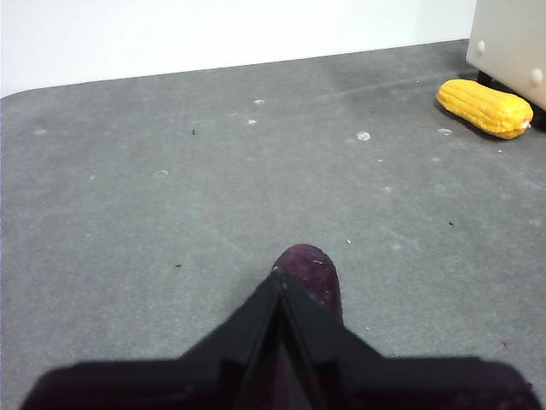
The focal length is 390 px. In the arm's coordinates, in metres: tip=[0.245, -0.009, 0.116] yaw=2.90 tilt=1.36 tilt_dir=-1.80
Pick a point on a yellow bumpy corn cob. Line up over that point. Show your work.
Yellow bumpy corn cob: at (503, 114)
Going straight down, the gripper lands: below the image
Error right in the image ~ 0.223 m
Error up in the image ~ 0.293 m
Image right, in the arm's axes = (cos(yaw), sin(yaw)) = (cos(2.90), sin(2.90)) = (-0.971, 0.239)
Image up, in the arm's axes = (-sin(yaw), cos(yaw)) = (-0.239, -0.971)
Move = error right * image right + error up * image up = 0.223 * (-0.971, 0.239) + 0.293 * (-0.239, -0.971) = (-0.287, -0.231) m
Goal = tip + move = (0.245, -0.009) + (-0.287, -0.231) = (-0.042, -0.240) m
Length of the move = sqrt((-0.287)**2 + (-0.231)**2) = 0.368 m
Lined up before moving (within 0.02 m)? 0.368 >= 0.02, so no
